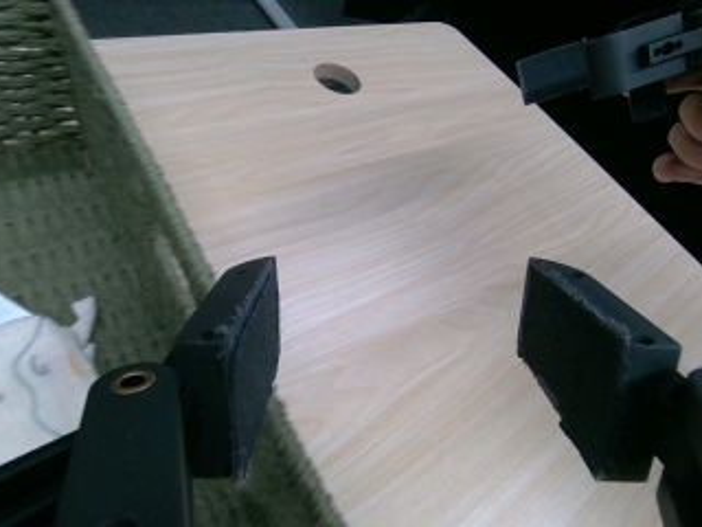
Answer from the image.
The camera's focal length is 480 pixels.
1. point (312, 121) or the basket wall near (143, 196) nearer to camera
basket wall near (143, 196)
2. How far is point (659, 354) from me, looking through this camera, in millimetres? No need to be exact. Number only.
67
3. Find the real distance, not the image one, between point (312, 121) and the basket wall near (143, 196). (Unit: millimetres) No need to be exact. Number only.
248
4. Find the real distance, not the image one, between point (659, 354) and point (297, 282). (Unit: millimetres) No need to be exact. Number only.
271
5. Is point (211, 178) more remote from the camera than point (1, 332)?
Yes
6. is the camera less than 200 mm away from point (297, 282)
No
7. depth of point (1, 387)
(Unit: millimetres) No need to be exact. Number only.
215
